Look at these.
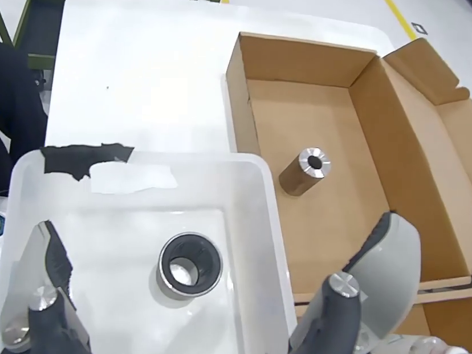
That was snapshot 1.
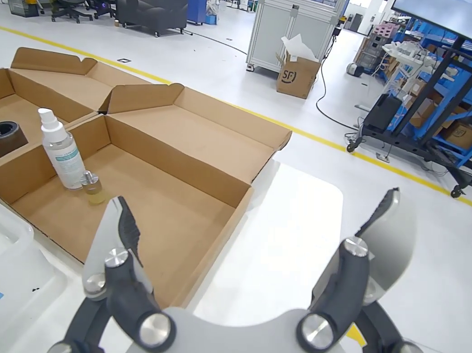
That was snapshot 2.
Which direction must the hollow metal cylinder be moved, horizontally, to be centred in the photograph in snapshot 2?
right

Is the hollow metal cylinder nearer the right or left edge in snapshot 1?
right

